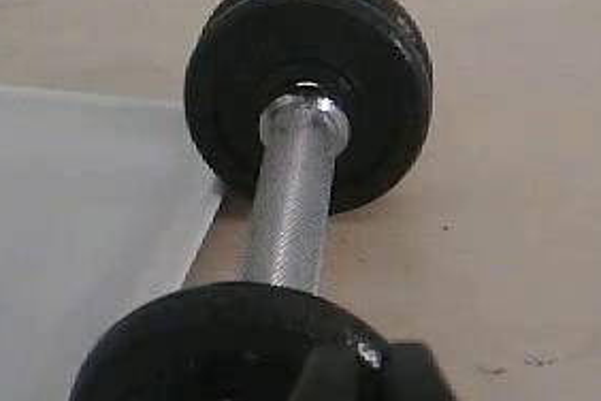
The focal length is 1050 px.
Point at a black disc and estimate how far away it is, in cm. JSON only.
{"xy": [305, 24], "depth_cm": 37.2}
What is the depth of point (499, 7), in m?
0.549
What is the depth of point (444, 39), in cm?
52.3
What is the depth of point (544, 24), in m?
0.533
